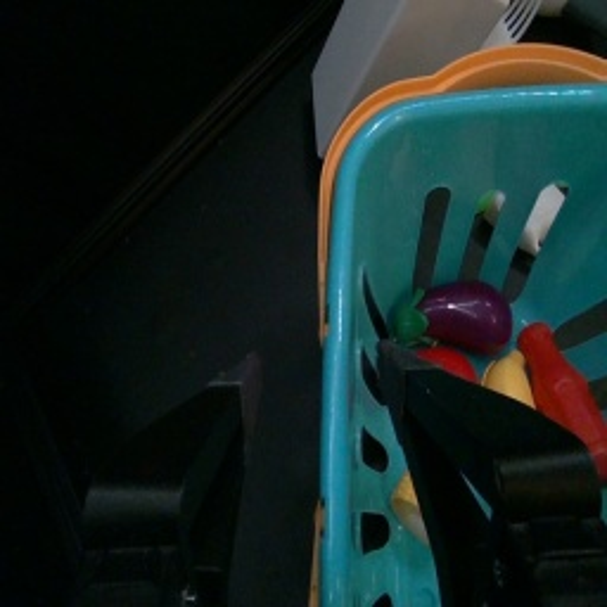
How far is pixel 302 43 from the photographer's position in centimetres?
37.6

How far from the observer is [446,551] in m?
0.099

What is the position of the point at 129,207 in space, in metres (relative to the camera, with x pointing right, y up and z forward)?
(-0.160, 0.068, 0.338)

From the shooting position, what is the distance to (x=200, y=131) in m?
0.354

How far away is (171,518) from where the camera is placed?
0.069 meters

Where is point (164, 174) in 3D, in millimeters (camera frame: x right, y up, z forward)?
(-131, 93, 346)

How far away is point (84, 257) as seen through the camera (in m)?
0.331

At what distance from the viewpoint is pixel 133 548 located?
6.9 cm

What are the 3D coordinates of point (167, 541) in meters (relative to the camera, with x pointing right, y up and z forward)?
(-0.026, -0.033, 0.069)

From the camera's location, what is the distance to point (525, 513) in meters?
0.071

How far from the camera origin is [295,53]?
0.374 m

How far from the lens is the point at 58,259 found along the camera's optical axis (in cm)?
32.9
